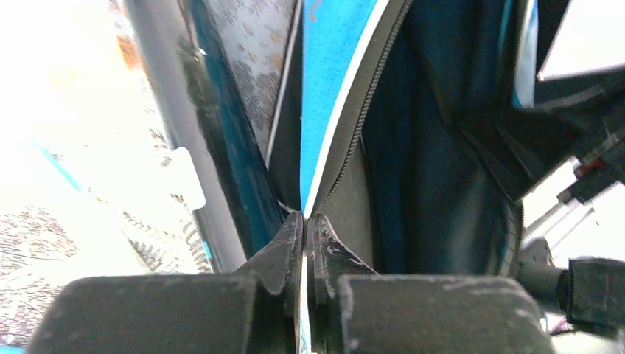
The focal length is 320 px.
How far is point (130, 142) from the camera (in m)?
0.25
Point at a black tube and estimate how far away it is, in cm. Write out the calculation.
Location: (187, 70)
Edge pixels: (170, 138), (244, 113)
Size in pixels = √((244 − 170)² + (138 − 113)²) = 78 px
Actual size ≈ 5.6 cm
Depth = focal length × actual size ÷ size in pixels = 320 × 5.6 ÷ 78 = 23.0 cm
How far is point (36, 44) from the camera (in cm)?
23.0
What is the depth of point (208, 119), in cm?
22.4
